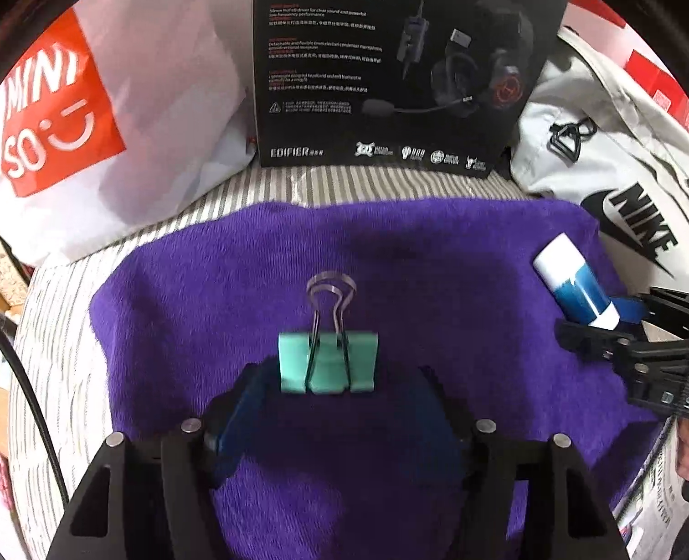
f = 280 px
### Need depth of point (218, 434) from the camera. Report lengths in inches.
2.7

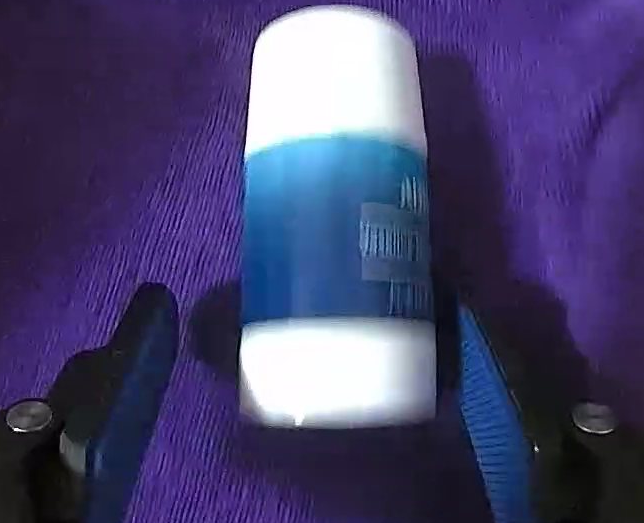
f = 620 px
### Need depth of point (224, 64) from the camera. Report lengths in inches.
5.8

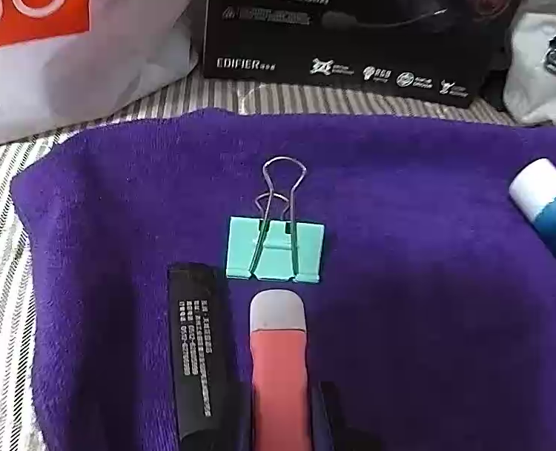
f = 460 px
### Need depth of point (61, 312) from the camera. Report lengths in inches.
5.9

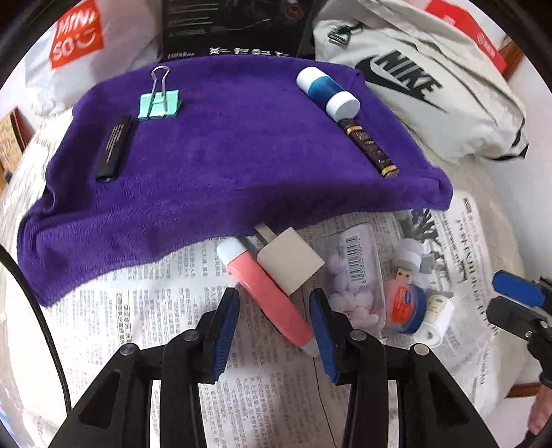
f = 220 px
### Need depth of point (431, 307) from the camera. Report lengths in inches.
4.7

